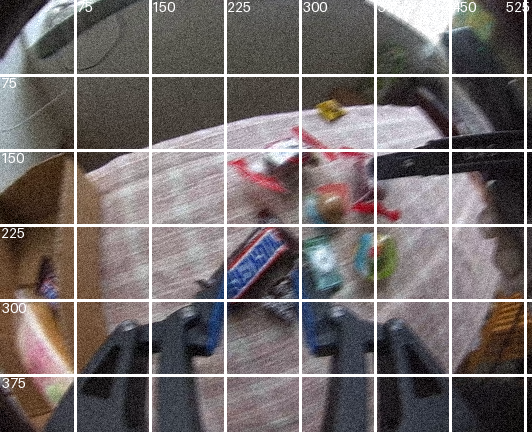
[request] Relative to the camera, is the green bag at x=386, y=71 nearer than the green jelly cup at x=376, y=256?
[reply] No
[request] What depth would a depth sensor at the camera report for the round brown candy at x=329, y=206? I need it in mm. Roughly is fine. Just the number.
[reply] 159
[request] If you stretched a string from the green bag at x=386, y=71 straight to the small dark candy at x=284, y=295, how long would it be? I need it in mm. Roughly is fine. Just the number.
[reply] 900
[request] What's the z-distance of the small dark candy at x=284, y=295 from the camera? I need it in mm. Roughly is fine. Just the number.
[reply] 136
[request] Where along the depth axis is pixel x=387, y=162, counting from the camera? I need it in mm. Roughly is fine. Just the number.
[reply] 126
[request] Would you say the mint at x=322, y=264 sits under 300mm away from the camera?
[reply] Yes
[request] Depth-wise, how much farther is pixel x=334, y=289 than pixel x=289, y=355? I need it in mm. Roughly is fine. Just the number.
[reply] 21
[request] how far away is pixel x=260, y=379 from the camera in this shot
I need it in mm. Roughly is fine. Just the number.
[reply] 117
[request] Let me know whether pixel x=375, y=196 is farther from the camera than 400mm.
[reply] No
